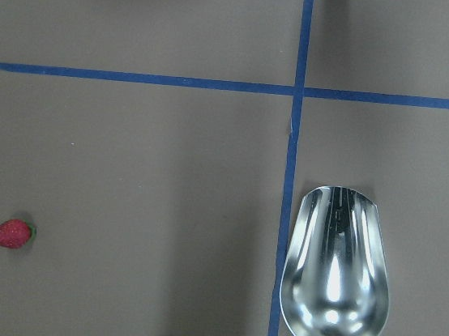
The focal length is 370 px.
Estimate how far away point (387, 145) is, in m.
0.378
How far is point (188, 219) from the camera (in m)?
0.395
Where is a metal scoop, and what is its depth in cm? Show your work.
Pixel: (334, 282)
Endpoints: (286, 261), (384, 261)
Size in pixels = 384 - 286 = 98 px
True size ≈ 9.2 cm
Depth = focal length · true size / size in pixels = 370 · 9.2 / 98 = 34.7 cm
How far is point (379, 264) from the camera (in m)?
0.350
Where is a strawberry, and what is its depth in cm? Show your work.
Pixel: (17, 231)
Endpoints: (17, 219), (17, 248)
Size in pixels = 248 - 219 = 29 px
True size ≈ 3.0 cm
Depth = focal length · true size / size in pixels = 370 · 3.0 / 29 = 38.3 cm
